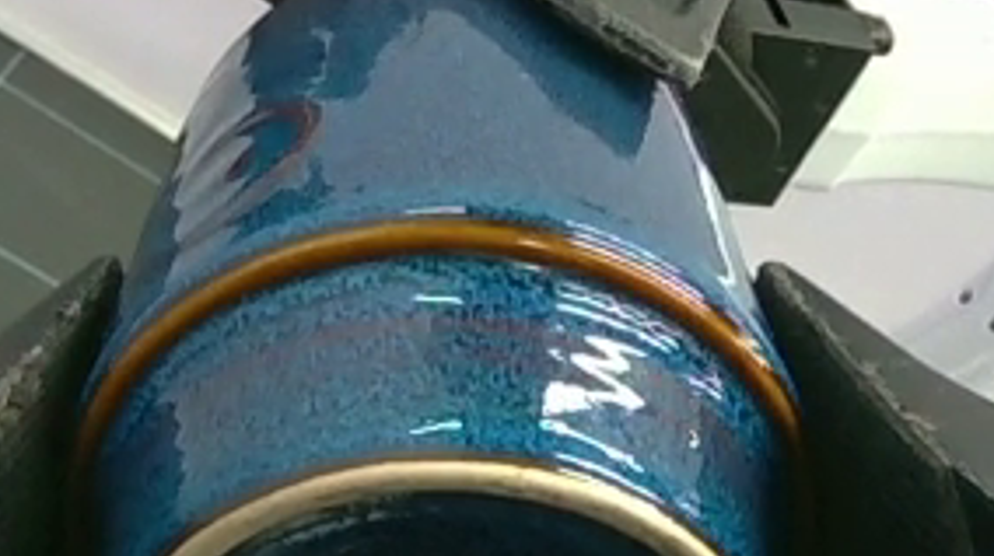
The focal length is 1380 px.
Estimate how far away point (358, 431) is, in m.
0.094
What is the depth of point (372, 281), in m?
0.104
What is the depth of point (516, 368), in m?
0.098
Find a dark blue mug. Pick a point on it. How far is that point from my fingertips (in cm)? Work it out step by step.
Where the fingertips would meet: at (437, 298), depth ≈ 14.9 cm
Dark blue mug: at (439, 435), depth ≈ 9.3 cm
Ahead = object depth − fingertip depth = 9.3 − 14.9 = -5.6 cm
Right of the fingertips ≈ 0.1 cm
Down from the fingertips ≈ 0.2 cm
Total distance = √(ahead² + right² + down²) = √((-5.6)² + 0.1² + 0.2²) = 5.6 cm
